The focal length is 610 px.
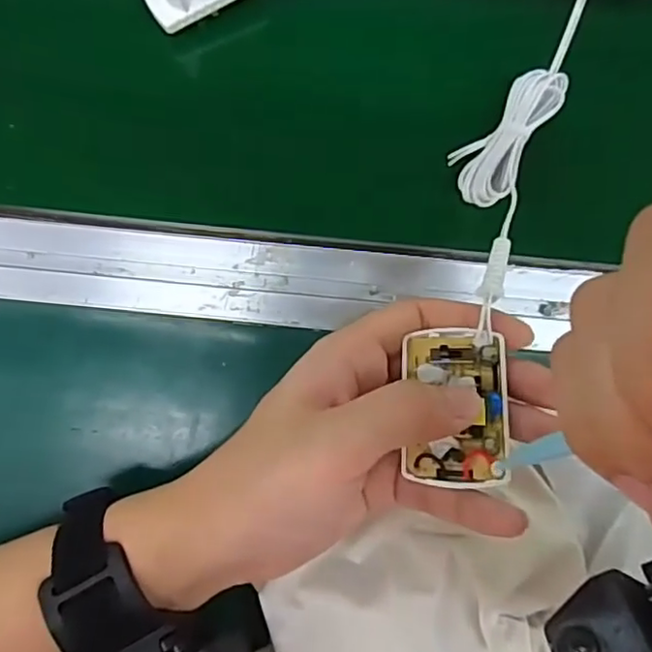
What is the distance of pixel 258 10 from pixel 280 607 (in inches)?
11.72

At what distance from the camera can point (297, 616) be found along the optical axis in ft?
0.861

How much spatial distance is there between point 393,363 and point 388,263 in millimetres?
70

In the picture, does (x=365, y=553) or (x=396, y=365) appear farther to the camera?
(x=365, y=553)

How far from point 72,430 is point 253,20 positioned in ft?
0.777

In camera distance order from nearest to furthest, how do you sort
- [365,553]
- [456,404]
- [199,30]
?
[456,404], [365,553], [199,30]

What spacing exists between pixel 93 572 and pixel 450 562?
0.465 ft

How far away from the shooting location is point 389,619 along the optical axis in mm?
258

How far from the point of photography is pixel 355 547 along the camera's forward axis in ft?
0.902

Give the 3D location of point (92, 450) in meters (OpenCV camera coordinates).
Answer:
(-0.118, 0.063, 0.301)

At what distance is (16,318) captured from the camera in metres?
0.293

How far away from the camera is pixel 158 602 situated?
0.742 ft

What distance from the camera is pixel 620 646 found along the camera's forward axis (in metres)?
0.177

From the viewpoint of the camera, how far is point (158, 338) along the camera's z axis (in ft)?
0.986

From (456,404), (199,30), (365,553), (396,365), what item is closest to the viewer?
(456,404)

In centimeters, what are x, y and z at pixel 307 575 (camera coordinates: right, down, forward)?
(-0.9, 10.7, 26.8)

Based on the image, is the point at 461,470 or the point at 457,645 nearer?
the point at 461,470

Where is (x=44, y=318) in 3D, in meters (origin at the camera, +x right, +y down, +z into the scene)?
(-0.142, -0.004, 0.296)

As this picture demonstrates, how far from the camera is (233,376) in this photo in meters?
0.298

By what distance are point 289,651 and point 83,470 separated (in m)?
0.130

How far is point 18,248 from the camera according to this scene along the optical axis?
29.1 cm

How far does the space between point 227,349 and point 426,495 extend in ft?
0.381

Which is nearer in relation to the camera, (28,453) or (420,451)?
(420,451)
